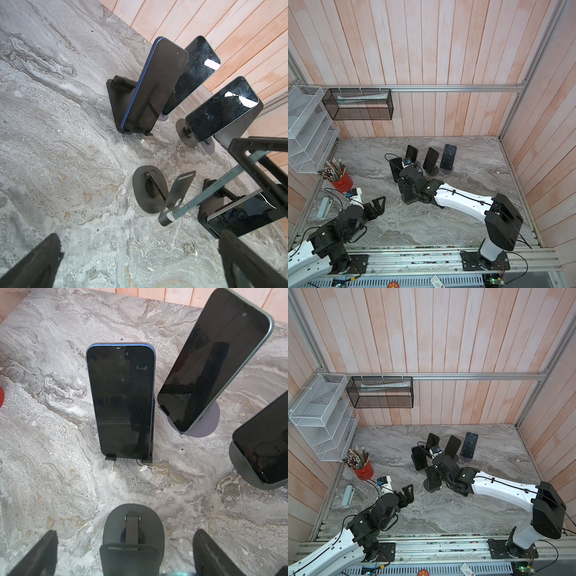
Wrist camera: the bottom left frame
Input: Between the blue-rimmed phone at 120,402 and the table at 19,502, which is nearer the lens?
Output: the blue-rimmed phone
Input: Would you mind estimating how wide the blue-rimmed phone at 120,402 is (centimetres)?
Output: around 7.2 centimetres
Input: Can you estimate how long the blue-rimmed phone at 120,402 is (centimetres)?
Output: around 14.4 centimetres
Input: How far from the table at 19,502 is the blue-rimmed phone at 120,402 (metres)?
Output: around 0.217 metres
